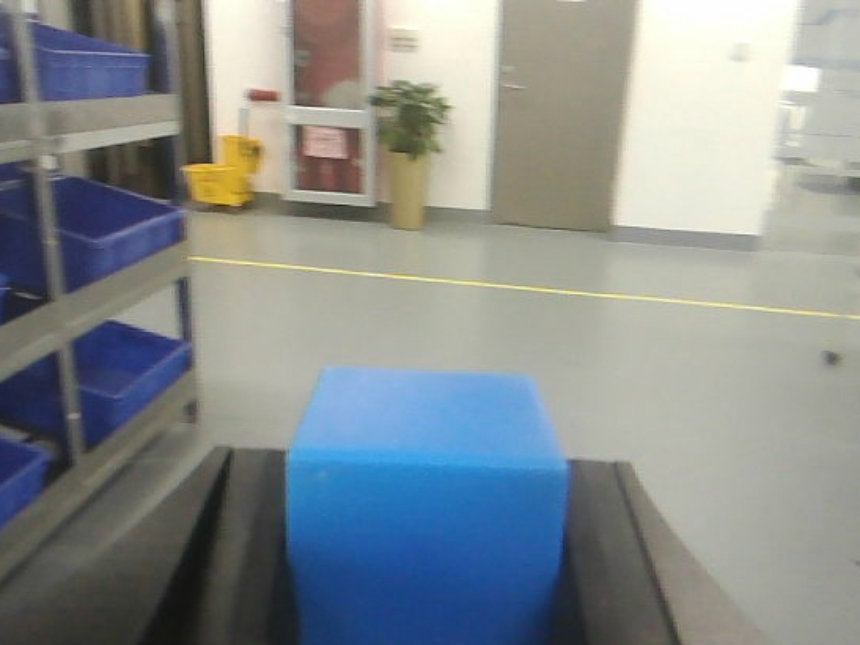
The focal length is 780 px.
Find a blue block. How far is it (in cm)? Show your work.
Location: (430, 475)
Endpoints: (288, 529), (562, 540)
Span in the image = √((562 − 288)² + (540 − 529)²) = 274 px
Actual span ≈ 3.3 cm
Depth = focal length × actual span ÷ span in the image = 780 × 3.3 ÷ 274 = 9.4 cm
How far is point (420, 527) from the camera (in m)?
0.09
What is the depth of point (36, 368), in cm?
176.8
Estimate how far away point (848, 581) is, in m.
1.74
